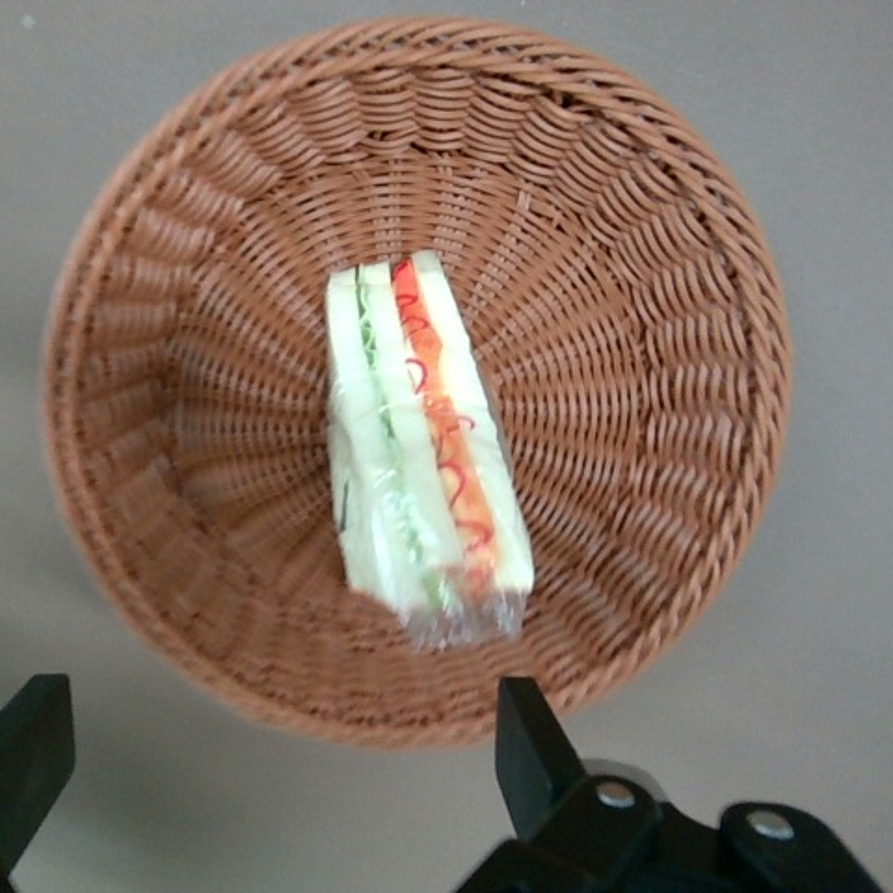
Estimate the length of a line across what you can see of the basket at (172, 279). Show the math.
Physical size ≈ 28.6 cm
Edges: (59, 491), (774, 272)
Size in the image = sqrt((774 - 59)^2 + (491 - 272)^2) = 748 px
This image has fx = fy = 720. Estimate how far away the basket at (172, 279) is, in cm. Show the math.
Depth = focal length * physical size / size in the image = 720 * 28.6 / 748 = 27.5 cm
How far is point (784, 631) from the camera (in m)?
0.355
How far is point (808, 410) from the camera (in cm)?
32.7
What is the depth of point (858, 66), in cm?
29.1
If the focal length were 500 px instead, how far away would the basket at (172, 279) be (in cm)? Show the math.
Depth = focal length * physical size / size in the image = 500 * 28.6 / 748 = 19.1 cm
